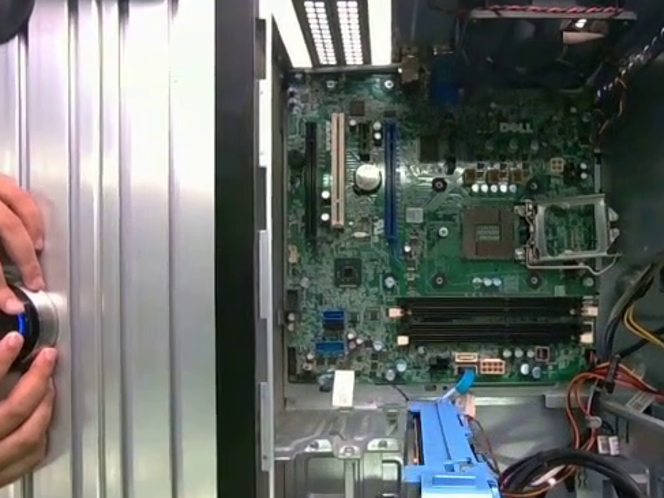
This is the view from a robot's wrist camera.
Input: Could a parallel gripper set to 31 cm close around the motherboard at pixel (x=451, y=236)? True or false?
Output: True.
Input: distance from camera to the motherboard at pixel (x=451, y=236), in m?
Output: Roughly 0.424 m.
